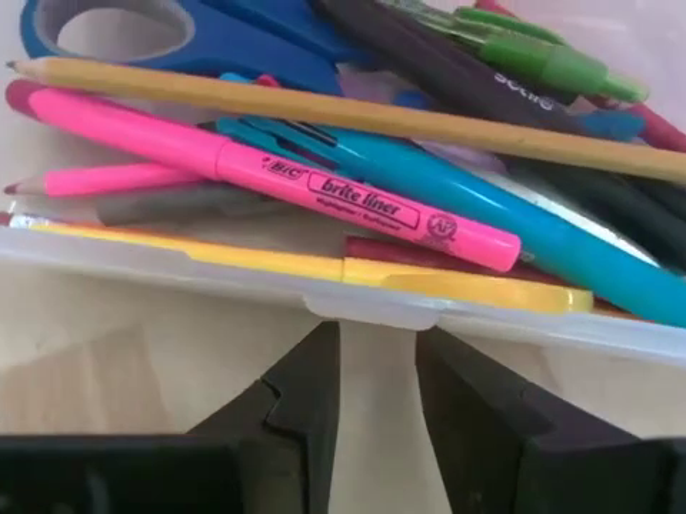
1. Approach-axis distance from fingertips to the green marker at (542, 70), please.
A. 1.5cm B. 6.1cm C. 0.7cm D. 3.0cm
D
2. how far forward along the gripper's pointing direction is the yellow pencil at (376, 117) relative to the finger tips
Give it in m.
0.010m
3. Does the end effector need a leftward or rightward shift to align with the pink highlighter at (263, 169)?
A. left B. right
A
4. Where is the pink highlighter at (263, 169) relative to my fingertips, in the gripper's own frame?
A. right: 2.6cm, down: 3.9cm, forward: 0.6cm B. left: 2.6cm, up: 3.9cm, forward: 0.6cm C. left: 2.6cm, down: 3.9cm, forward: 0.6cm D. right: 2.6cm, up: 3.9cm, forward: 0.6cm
B
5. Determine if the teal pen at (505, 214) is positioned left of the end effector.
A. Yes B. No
B
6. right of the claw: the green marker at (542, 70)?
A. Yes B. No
A
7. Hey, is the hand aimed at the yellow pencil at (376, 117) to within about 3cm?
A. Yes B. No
B
